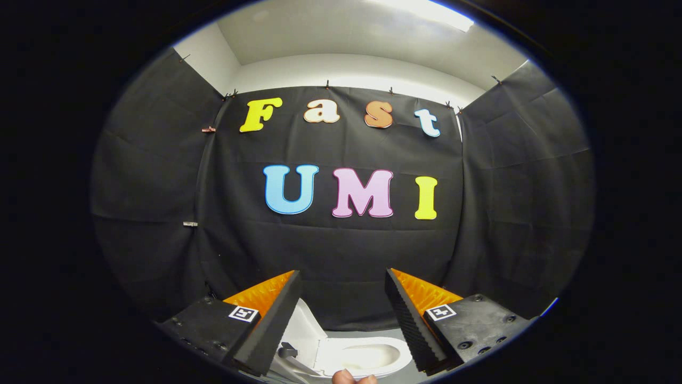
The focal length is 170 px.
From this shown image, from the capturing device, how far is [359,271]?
3.191ft

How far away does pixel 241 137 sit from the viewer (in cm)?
97.1

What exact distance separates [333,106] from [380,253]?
1.176 metres

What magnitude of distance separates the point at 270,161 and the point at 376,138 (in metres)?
0.706

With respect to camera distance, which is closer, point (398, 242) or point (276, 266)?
point (276, 266)

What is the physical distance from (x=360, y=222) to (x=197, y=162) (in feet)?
3.924

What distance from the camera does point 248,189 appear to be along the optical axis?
94.3cm

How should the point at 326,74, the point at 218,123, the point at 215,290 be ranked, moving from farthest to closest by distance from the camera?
the point at 326,74 → the point at 218,123 → the point at 215,290

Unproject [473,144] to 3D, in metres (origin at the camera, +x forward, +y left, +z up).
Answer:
(1.038, -1.017, 0.498)

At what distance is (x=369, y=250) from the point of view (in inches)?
38.99

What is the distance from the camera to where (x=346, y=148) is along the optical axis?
1.063m

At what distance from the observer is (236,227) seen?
902 mm

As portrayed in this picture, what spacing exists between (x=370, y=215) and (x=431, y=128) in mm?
921

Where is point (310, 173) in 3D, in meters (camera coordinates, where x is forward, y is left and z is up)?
(1.008, 0.203, 0.177)

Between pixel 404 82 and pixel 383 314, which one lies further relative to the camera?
pixel 404 82

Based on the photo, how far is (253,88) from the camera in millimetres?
1045

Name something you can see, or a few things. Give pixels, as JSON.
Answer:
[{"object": "white toilet", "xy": [367, 356]}, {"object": "white lid", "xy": [308, 329]}, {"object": "grey floor strip", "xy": [362, 333]}, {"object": "ceiling light", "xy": [426, 10]}]

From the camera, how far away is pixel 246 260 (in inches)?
35.71
